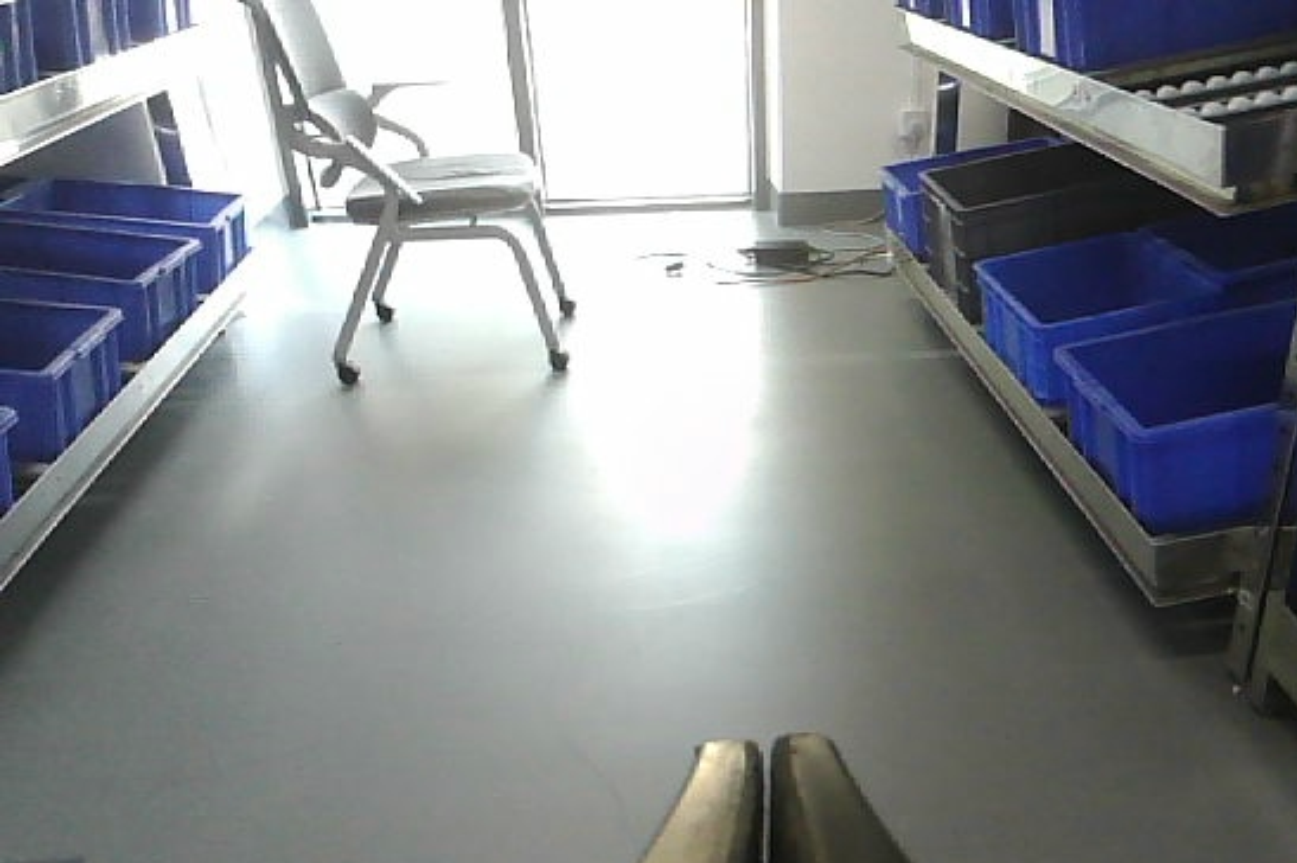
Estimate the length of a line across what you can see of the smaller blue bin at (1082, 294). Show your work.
Actual size: about 36.6 cm
Edges: (994, 350), (1162, 244)
Size in pixels = sqrt((1162 - 994)^2 + (350 - 244)^2) = 199 px
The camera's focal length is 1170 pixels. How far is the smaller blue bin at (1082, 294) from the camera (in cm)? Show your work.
Depth = focal length * actual size / size in pixels = 1170 * 36.6 / 199 = 215.2 cm
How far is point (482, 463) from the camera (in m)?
2.493
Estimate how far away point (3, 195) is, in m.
2.765
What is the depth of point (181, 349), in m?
2.588
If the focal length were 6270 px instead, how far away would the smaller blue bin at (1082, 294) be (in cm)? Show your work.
Depth = focal length * actual size / size in pixels = 6270 * 36.6 / 199 = 1153.2 cm
